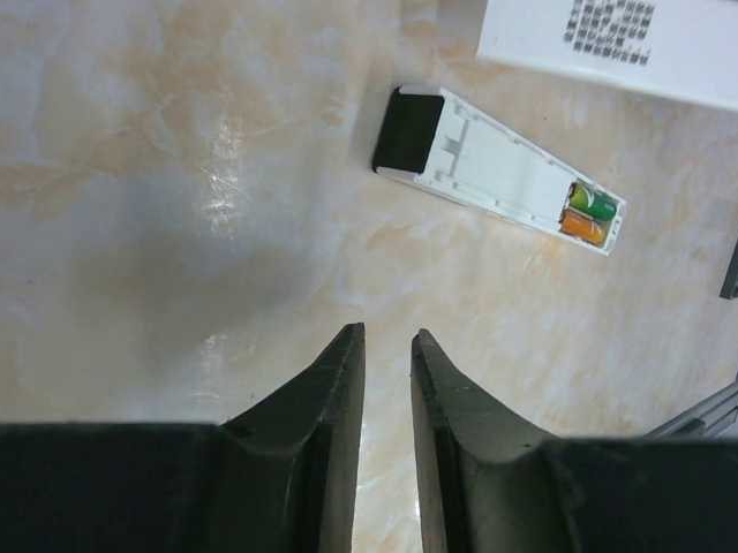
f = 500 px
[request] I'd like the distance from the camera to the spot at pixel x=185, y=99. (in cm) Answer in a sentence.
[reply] The range from the camera to the spot at pixel x=185, y=99 is 12.5 centimetres.
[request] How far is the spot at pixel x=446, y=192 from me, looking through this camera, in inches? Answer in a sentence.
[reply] The spot at pixel x=446, y=192 lies at roughly 6.4 inches from the camera.
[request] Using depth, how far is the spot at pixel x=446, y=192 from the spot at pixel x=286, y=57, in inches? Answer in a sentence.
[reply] The direct distance between the spot at pixel x=446, y=192 and the spot at pixel x=286, y=57 works out to 2.5 inches.
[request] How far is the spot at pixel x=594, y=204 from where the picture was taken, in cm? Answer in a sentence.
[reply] From where the picture was taken, the spot at pixel x=594, y=204 is about 22.6 centimetres away.
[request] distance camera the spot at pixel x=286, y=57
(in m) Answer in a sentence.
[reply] The distance from the camera to the spot at pixel x=286, y=57 is 0.138 metres.
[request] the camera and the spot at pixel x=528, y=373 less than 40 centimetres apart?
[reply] yes
